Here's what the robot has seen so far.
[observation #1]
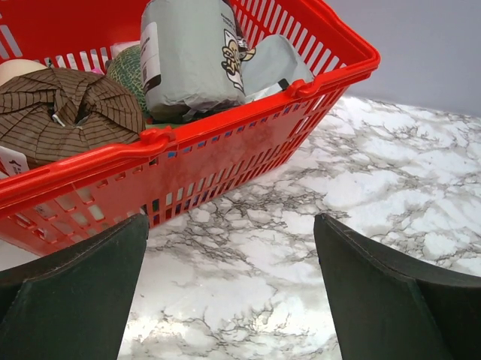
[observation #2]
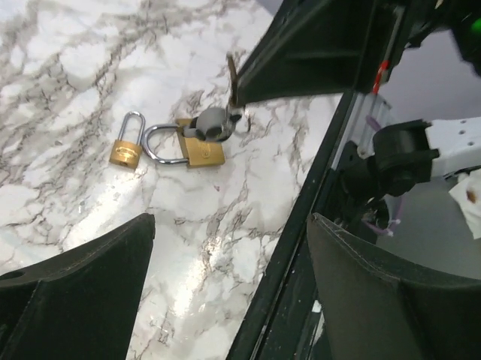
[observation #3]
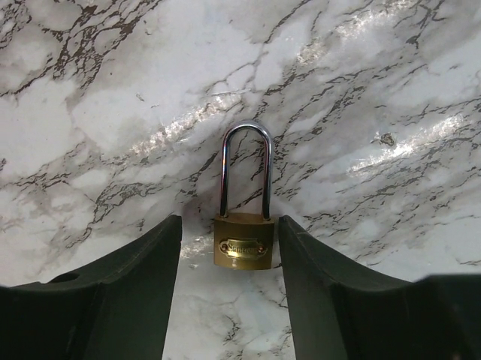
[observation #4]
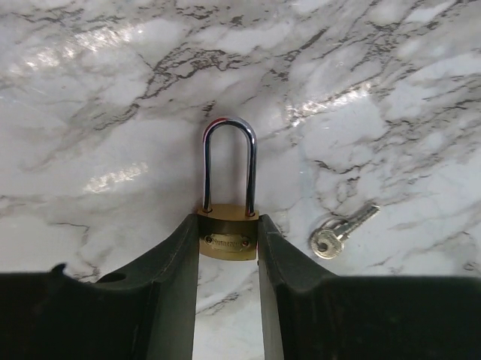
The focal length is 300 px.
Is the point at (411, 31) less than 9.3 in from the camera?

Yes

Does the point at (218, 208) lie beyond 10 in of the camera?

No

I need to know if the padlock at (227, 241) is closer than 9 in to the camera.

Yes

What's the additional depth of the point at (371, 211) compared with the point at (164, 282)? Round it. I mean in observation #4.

The point at (371, 211) sits 4 in further back.

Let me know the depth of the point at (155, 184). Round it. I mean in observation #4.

It's 5 in away.

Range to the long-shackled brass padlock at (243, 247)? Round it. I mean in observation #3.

Its depth is about 6 in.

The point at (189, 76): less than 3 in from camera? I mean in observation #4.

No

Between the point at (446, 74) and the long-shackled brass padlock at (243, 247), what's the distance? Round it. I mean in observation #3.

It's about 5 in.

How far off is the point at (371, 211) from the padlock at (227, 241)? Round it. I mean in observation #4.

About 3 in, straight-line.

